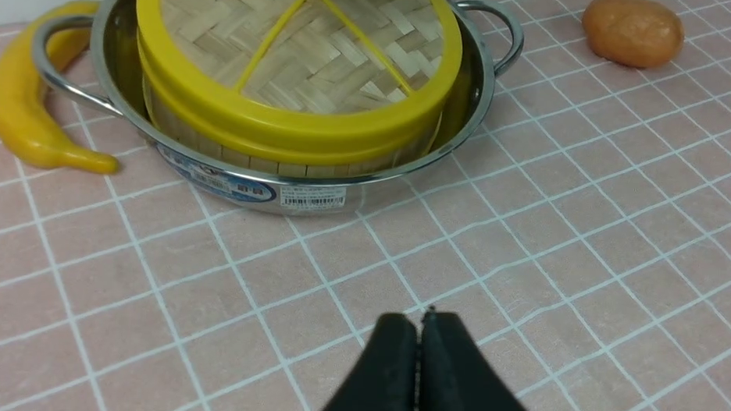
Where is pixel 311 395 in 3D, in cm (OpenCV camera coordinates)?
(-3.0, 10.7, 40.2)

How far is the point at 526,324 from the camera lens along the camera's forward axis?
1.494ft

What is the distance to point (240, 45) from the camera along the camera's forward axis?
1.447ft

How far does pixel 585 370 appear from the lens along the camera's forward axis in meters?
0.44

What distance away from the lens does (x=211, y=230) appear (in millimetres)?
463

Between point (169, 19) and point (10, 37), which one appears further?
point (10, 37)

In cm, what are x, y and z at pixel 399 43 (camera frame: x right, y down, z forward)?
(2.3, -11.1, 47.7)

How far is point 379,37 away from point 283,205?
5.23 inches

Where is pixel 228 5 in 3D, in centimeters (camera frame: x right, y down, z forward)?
(-8.8, -12.9, 45.7)

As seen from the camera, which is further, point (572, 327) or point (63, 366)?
point (572, 327)

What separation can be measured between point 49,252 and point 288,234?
0.14 meters

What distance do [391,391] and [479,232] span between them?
16.49 inches

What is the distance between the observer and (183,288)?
432 millimetres

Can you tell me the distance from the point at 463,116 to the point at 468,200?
0.205 ft

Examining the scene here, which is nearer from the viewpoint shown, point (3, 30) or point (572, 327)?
point (572, 327)

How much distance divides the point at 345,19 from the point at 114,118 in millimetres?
181

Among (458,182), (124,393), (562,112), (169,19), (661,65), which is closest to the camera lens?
(124,393)

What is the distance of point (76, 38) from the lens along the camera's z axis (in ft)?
1.72

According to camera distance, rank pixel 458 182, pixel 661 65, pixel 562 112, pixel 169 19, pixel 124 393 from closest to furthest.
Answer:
pixel 124 393 < pixel 169 19 < pixel 458 182 < pixel 562 112 < pixel 661 65

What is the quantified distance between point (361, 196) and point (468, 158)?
0.436ft

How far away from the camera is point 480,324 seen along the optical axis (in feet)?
1.48

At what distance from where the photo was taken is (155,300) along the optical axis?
1.392 feet

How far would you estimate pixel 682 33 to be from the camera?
63.2 centimetres
